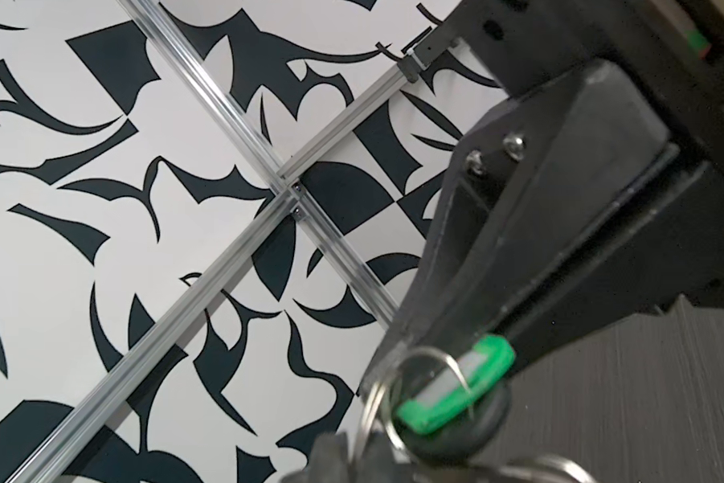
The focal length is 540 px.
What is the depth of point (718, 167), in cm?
10.3
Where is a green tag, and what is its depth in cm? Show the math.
Position in the image: (484, 364)
Opposite edges: (407, 428), (509, 344)
Size in pixels = sqrt((509 - 407)^2 + (428 - 344)^2) = 132 px
Real size: about 2.4 cm
Distance = focal length * real size / size in pixels = 540 * 2.4 / 132 = 9.8 cm
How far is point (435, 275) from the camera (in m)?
0.129
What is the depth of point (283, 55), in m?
0.865
